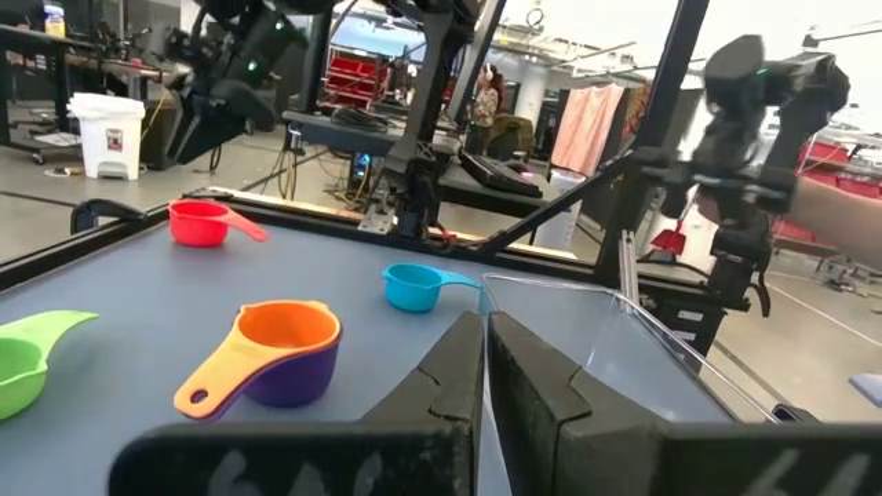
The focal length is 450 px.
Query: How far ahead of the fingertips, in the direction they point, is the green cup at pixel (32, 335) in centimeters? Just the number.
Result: 18.0
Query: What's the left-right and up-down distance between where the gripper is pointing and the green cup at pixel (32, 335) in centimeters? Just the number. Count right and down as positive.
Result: [-30.7, 10.9]
